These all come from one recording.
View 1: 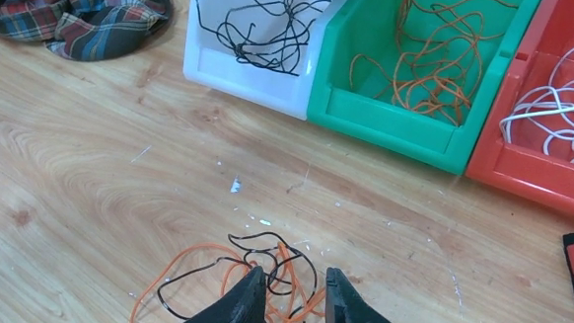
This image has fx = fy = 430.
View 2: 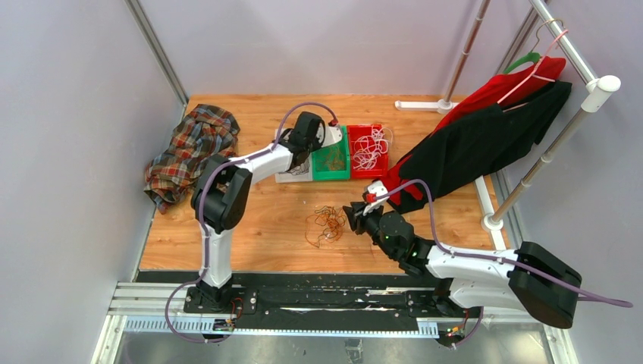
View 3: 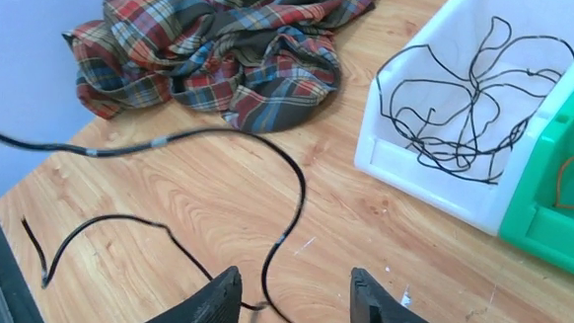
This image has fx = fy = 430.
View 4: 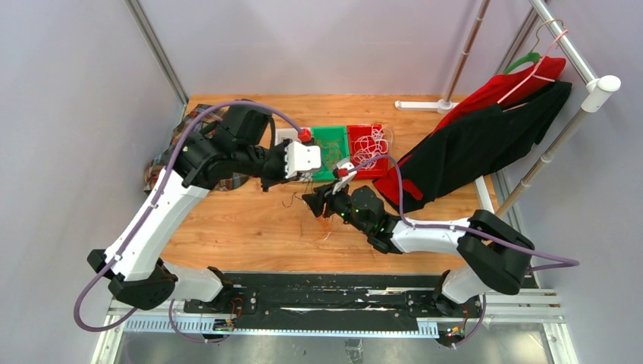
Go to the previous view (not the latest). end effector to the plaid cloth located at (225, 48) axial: 33.3 cm
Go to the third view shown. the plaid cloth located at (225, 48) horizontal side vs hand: Left
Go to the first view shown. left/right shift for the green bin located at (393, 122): Right: 6.0 cm
